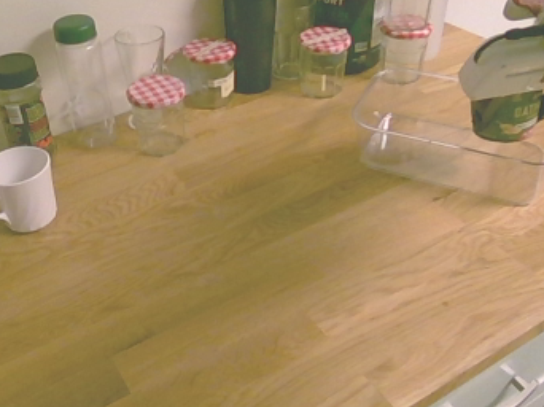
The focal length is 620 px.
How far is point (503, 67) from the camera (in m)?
0.622
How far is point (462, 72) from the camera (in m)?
0.670
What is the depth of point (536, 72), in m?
0.643
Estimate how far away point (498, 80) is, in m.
0.644
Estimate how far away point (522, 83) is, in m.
0.658
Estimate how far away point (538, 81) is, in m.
0.660
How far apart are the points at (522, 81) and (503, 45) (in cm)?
6.5
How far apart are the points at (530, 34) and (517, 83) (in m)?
0.068
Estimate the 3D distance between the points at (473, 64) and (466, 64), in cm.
1.2
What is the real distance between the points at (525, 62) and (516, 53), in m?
0.019
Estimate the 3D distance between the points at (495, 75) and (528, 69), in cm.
3.8
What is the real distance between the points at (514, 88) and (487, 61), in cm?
6.3
